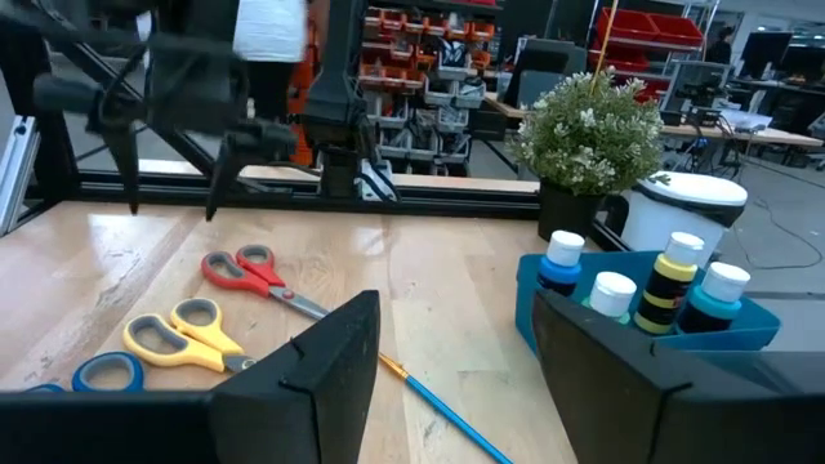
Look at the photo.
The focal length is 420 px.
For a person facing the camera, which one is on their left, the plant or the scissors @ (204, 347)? the plant
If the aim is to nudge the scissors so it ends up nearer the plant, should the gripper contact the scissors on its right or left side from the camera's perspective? left
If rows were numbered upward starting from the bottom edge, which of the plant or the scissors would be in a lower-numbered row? the scissors
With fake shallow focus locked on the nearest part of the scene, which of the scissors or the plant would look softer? the plant
